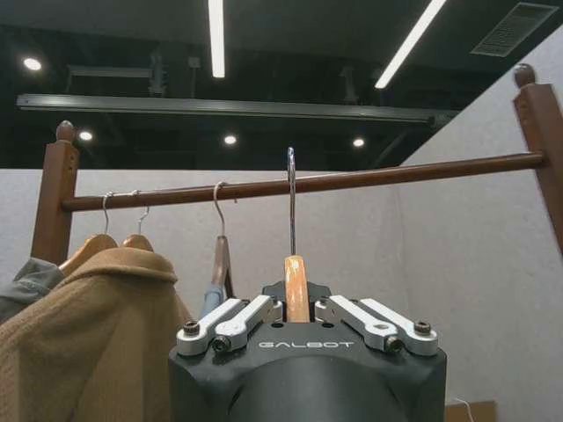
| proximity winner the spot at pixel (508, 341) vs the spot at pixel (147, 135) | spot at pixel (508, 341) |
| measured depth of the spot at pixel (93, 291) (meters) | 0.35 |
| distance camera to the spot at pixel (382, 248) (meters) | 2.36 |
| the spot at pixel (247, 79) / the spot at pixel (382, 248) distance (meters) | 3.03 |
